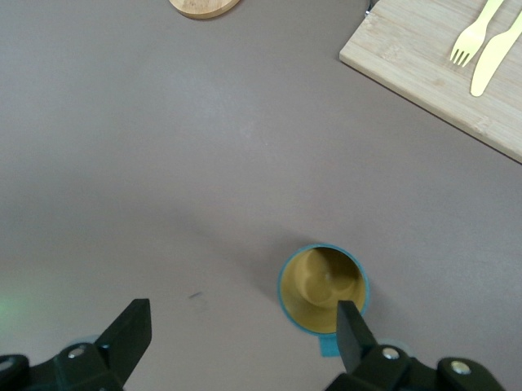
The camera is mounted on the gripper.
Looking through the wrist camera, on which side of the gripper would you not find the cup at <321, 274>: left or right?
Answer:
Left
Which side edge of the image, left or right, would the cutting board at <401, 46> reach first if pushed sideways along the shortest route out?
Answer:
Right
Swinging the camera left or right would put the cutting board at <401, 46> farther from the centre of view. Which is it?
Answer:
Left
